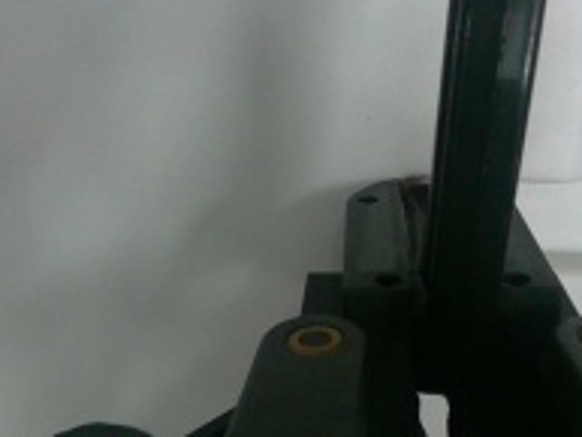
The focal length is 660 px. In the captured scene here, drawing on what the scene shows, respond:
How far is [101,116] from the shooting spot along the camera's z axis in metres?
0.087

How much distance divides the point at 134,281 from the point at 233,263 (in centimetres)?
1.4

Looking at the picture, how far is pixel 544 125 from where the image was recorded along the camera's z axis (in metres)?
0.087

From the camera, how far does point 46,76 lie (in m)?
0.086

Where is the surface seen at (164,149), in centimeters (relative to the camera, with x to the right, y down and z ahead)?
(-1.6, -0.9, 8.9)

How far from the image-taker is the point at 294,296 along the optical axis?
97 mm

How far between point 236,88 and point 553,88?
0.044 metres

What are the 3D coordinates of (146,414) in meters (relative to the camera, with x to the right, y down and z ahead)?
(-0.022, 0.030, 0.104)

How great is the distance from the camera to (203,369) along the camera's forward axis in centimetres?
10.1

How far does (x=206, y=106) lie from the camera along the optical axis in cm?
8.7

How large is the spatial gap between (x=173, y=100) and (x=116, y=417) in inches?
1.99

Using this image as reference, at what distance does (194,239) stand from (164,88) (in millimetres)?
21

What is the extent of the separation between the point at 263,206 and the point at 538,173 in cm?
3.9

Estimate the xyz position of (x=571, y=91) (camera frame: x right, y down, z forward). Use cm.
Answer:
(4.1, -1.8, 9.1)

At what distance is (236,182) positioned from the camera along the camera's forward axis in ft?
0.297

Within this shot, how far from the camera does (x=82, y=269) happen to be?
0.312 feet

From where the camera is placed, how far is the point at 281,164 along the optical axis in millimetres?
90

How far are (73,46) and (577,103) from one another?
69 millimetres
